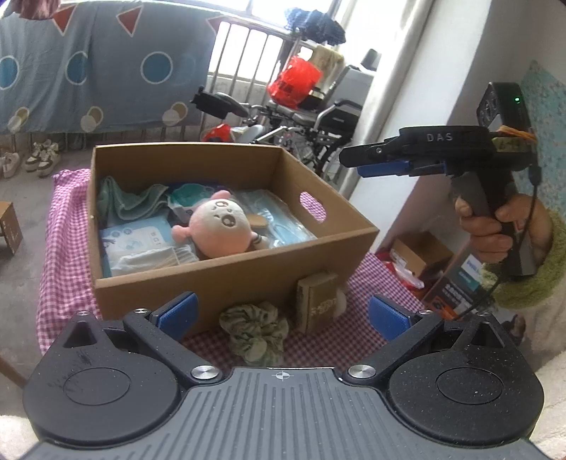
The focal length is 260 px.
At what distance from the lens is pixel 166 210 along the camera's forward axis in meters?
0.39

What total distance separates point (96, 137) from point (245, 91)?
1.10m

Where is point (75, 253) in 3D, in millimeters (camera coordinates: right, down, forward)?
(-294, 28, 289)

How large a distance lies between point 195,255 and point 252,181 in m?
0.24

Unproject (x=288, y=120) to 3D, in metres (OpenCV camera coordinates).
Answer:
(0.022, -0.612, 1.354)

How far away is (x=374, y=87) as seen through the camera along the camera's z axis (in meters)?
1.07

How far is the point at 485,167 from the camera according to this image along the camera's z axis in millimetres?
175

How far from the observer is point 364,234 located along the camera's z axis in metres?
0.35

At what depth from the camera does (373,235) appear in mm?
366

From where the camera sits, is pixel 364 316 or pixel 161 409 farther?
pixel 364 316

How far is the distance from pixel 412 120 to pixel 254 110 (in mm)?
921

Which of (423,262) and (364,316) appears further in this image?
(423,262)

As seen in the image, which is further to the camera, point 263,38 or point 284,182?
point 263,38

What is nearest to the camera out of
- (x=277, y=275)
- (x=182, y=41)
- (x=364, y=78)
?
(x=277, y=275)

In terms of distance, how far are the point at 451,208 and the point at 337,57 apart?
4.827 ft

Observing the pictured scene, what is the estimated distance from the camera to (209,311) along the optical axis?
25.8 centimetres

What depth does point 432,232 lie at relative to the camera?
4.296 ft

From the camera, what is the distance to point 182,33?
1.17 metres

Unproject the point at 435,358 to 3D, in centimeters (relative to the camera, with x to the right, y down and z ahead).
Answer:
(4.3, 3.5, 6.0)

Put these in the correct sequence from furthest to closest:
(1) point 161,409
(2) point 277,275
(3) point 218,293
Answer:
(2) point 277,275 > (3) point 218,293 > (1) point 161,409

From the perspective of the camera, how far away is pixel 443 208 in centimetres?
129.7

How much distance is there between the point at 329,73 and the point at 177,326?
2227 millimetres

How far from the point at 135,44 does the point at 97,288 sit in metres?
1.63
